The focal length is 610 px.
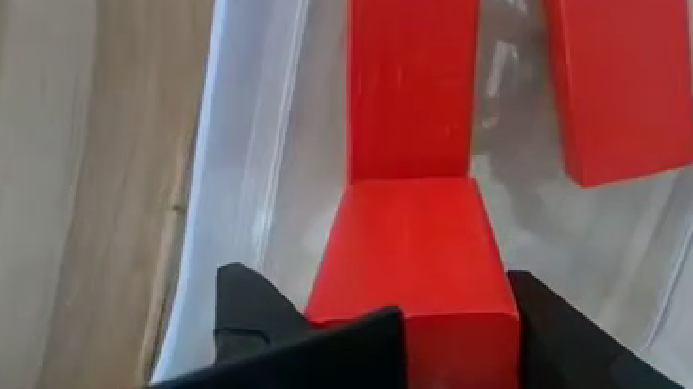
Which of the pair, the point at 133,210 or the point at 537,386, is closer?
the point at 537,386

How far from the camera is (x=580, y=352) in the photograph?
0.234 feet

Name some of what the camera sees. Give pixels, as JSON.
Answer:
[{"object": "red block", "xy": [414, 333]}]

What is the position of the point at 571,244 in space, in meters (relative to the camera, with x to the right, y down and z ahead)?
(0.064, 0.014, 0.166)

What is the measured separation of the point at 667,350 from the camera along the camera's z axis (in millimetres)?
175

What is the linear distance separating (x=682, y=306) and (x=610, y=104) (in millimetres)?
76

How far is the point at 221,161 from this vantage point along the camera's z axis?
16.2cm

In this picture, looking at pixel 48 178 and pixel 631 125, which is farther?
pixel 48 178

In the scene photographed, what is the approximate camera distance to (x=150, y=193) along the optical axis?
6.50 inches

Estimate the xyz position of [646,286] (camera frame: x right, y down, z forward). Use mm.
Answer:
(88, 27, 169)

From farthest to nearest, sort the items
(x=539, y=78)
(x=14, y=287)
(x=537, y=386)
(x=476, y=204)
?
(x=14, y=287) > (x=539, y=78) > (x=476, y=204) > (x=537, y=386)

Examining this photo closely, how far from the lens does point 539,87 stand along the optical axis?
154mm

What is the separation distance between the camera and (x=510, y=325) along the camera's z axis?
8.3cm

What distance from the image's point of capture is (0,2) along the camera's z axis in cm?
15.2

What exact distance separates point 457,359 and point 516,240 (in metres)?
0.088

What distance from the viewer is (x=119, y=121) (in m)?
0.160

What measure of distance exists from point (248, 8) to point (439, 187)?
0.064m
